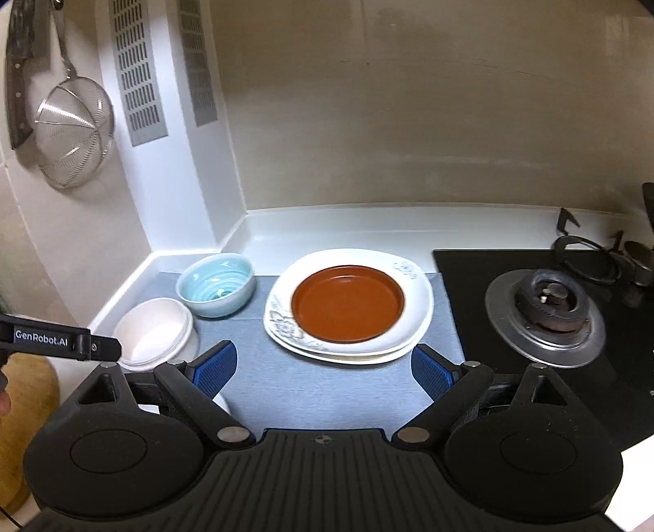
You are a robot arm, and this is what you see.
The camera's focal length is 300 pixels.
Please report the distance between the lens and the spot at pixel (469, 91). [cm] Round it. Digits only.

42

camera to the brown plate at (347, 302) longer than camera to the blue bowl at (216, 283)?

nope

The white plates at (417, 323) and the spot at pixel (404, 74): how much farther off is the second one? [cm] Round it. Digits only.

8

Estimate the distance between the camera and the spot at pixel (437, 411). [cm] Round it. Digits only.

7

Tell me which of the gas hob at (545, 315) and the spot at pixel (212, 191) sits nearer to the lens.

gas hob at (545, 315)

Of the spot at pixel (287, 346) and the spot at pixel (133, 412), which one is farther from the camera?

spot at pixel (287, 346)

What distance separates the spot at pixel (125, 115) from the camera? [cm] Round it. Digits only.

37

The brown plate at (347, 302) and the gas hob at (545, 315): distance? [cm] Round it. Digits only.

27

